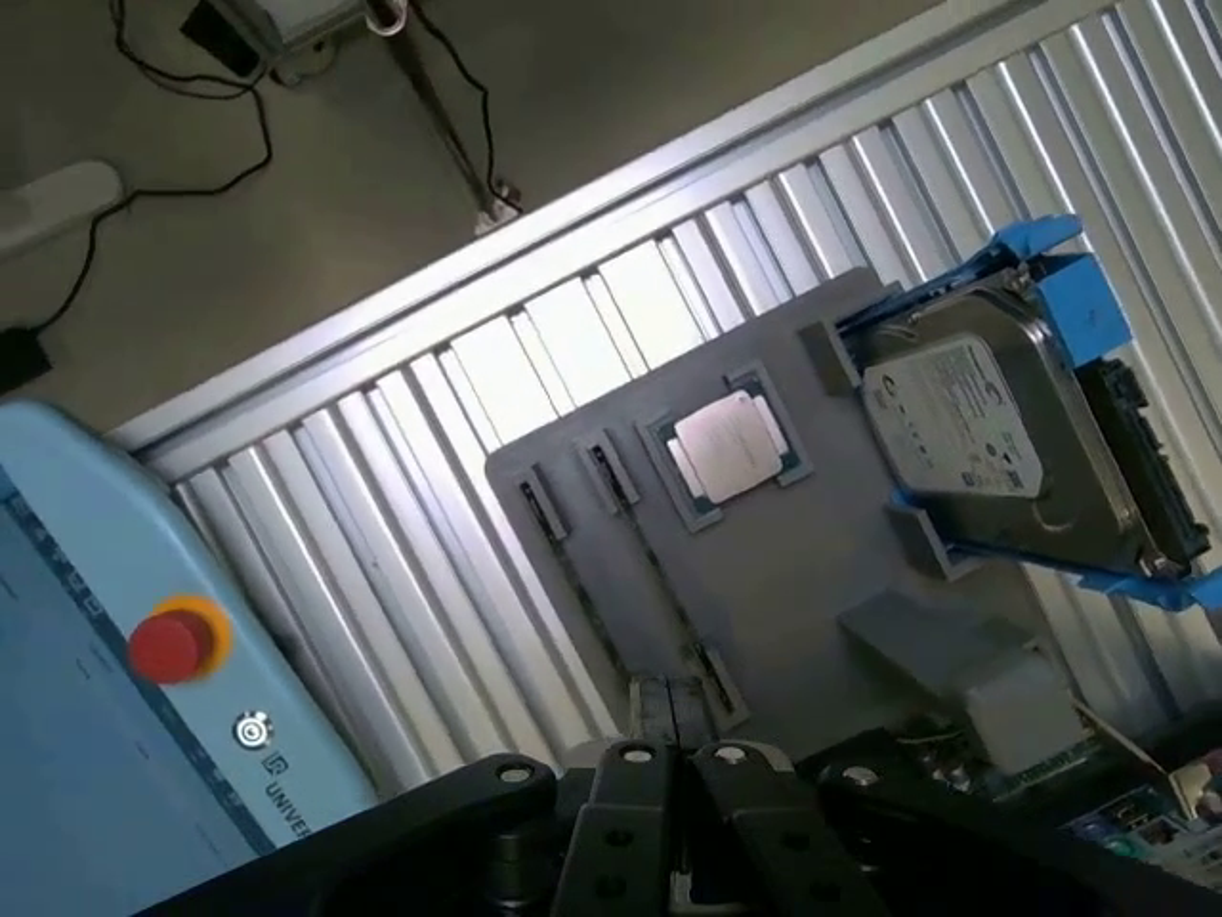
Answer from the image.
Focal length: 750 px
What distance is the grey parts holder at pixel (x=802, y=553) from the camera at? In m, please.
0.357 meters
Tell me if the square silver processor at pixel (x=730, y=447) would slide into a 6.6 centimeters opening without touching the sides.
yes
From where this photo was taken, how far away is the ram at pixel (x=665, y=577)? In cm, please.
35.4 centimeters
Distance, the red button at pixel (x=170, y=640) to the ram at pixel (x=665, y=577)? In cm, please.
21.1 centimeters
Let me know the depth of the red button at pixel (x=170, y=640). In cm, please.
30.2 centimeters
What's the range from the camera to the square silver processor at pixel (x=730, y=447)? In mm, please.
342 millimeters
